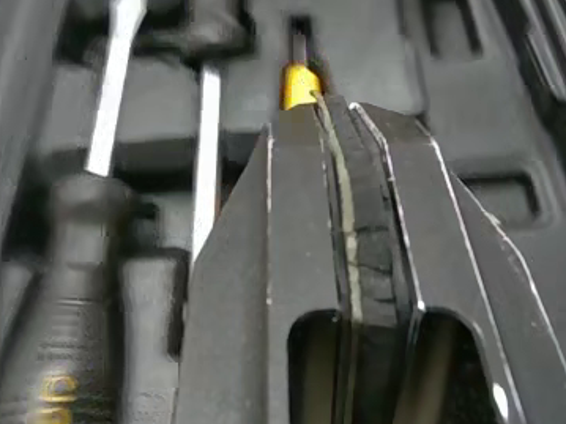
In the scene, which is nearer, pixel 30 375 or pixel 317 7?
pixel 30 375

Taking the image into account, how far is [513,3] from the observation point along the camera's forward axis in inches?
6.50

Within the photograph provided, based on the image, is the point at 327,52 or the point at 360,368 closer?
the point at 360,368

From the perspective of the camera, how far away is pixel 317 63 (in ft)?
0.52

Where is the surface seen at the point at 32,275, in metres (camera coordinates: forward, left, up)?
(0.139, 0.055, -0.014)

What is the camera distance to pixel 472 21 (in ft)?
0.58

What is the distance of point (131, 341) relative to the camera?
0.417ft

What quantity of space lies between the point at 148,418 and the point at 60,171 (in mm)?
68

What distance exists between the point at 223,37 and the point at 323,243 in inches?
4.36

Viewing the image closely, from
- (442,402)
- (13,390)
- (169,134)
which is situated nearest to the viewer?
(442,402)

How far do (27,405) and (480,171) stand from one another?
0.11 metres

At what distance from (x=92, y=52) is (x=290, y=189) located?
0.459ft

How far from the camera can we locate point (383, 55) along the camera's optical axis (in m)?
0.16

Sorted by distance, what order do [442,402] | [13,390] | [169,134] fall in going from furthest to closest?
[169,134] → [13,390] → [442,402]

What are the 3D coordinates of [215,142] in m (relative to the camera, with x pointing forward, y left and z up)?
(0.151, 0.017, 0.017)

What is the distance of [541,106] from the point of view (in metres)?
0.15

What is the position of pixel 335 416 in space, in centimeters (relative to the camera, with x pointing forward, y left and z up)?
(6.5, -0.5, -2.1)

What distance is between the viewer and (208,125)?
0.501 ft

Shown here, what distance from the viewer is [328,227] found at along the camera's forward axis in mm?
65

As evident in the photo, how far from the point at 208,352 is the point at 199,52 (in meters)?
0.12

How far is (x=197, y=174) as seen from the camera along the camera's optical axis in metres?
0.15

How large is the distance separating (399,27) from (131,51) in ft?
0.25

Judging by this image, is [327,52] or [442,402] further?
[327,52]
